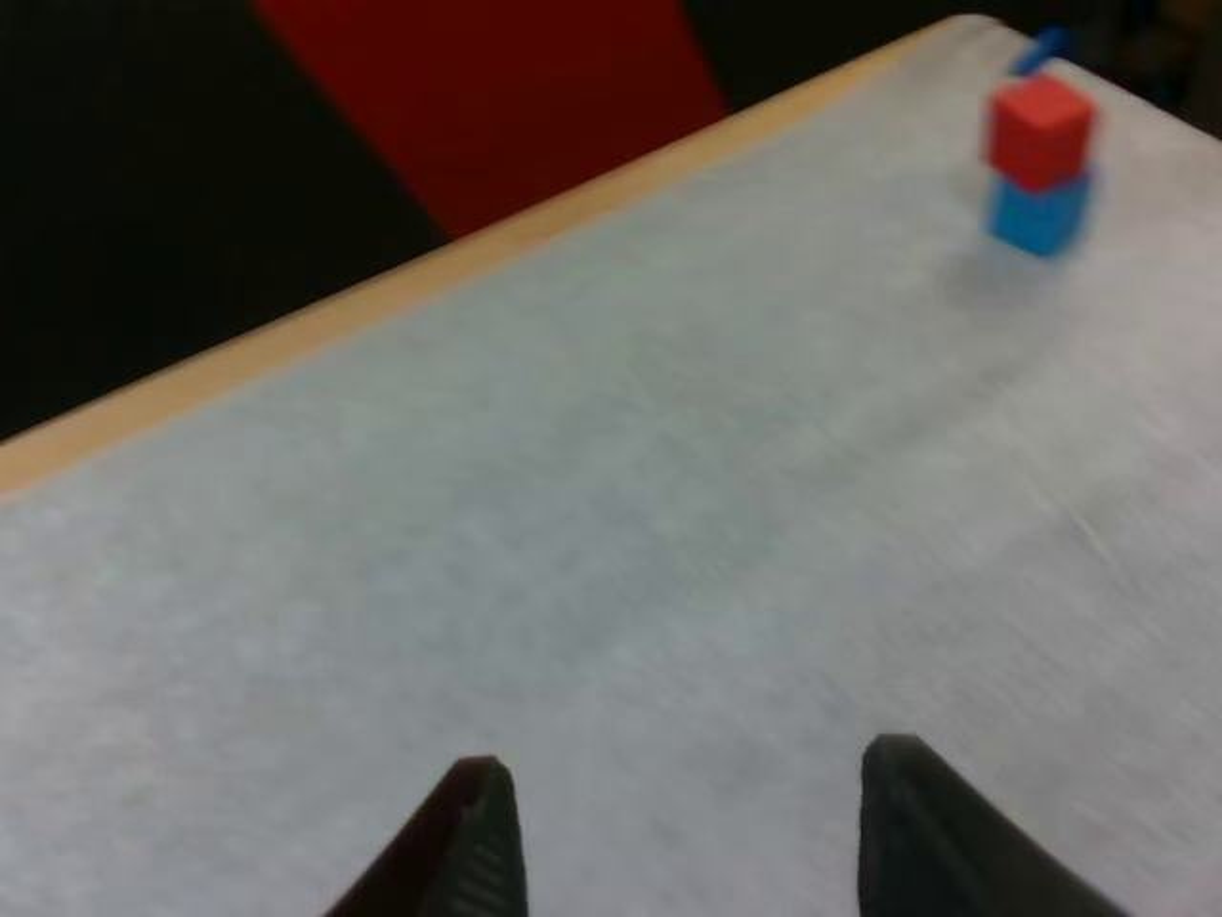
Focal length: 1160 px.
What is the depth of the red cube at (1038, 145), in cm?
59.0
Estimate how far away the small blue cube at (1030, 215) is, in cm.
58.6
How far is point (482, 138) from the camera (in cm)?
100.6
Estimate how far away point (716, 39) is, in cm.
108.3
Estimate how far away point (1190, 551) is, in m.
0.498
